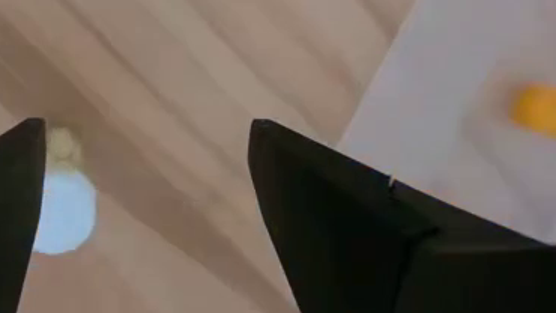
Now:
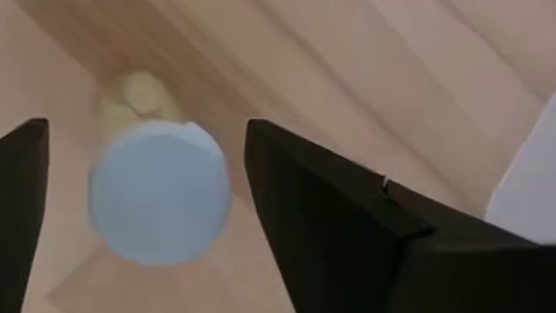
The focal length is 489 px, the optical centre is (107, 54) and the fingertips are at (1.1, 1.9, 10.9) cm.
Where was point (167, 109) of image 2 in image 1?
[76, 156]
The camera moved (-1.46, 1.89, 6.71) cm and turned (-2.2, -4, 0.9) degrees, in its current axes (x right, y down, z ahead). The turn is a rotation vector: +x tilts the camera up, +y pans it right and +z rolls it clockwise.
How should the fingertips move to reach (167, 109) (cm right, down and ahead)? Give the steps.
Match in image 1: (76, 156)
Lens distortion: small
With the camera's turn undone = (76, 156) rotated by (2.2, 4, -0.9) degrees = (112, 137)
Shift in x = 112 - 167 = -55 px
Pixels from centre = 112 - 107 = 5 px
Depth = (focal length * move right - pixels from centre * move ahead) / shift = (489 * (-1.46) - 5 * 6.71) / (-55) = (-713.94 - 33.55) / (-55) = -747.49 / (-55) = 13.6 cm
Right of the camera = (x - centre x) * depth / focal length = (167 - 107) * 13.6 / 489 = 1.7 cm
Down from the camera = (y - centre y) * depth / focal length = (109 - 54) * 13.6 / 489 = 1.5 cm
From the fingertips = (right, down, depth) - fingertips = (1.7, 1.5, 13.6) - (1.1, 1.9, 10.9) = (0.6, -0.4, 2.7) cm
Would closing now pinch that exact spot? no
